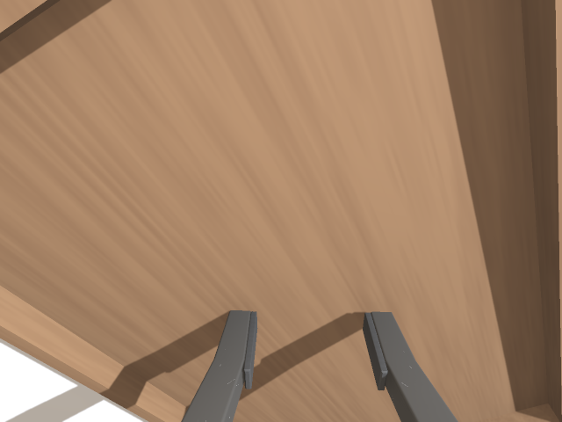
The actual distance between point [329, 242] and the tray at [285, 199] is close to 24 mm.
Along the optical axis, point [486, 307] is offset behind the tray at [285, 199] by 41 mm.
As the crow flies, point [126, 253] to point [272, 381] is 103 mm.
